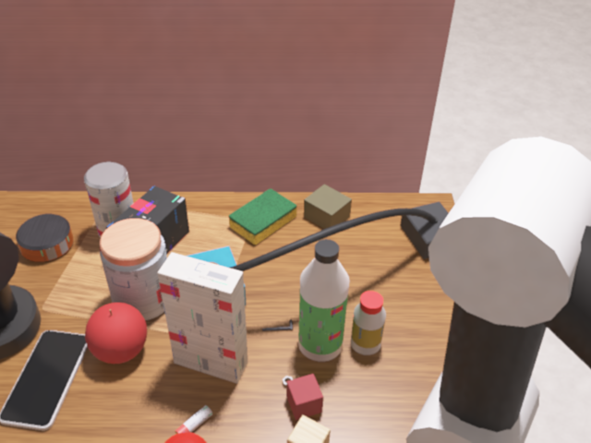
What distance separates the cube located at 305,396 from the camera?
A) 81.5 cm
B) 119.7 cm
=> A
What distance separates the spot at 88,290 from the camera?
A) 198.4 cm
B) 98.5 cm
=> B
What distance separates the can located at 44,237 from the camera?
A) 53.9 cm
B) 363.0 cm
C) 192.3 cm
D) 101.8 cm
=> D
What distance separates the phone located at 44,381 from the camera?
A) 36.6 cm
B) 130.6 cm
C) 85.5 cm
D) 55.9 cm
=> C
